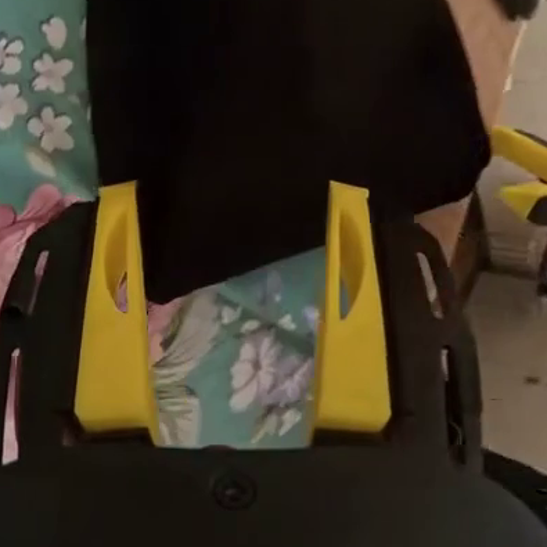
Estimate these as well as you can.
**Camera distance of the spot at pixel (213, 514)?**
5.2 centimeters

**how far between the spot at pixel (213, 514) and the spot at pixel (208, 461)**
0.8 centimeters

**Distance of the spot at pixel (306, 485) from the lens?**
5.6 centimeters

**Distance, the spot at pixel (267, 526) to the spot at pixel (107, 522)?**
2.3 centimeters

